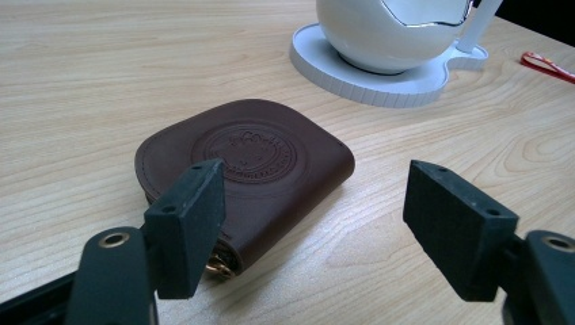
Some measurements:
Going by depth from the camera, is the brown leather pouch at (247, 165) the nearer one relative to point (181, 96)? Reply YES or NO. YES
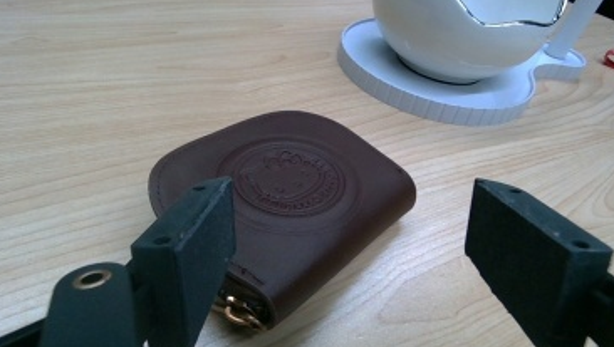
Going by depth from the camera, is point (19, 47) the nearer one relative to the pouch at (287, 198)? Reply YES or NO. NO
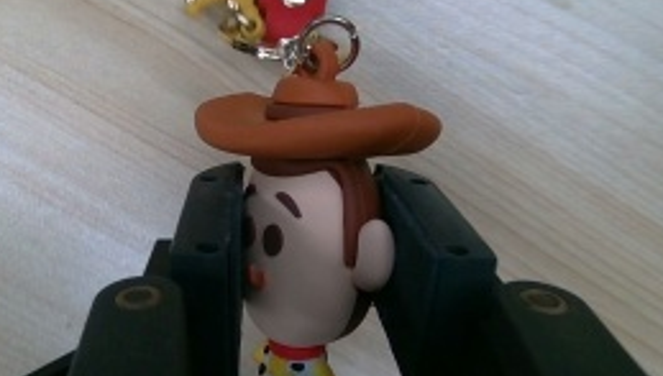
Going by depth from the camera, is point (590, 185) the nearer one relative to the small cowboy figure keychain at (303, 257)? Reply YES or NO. NO
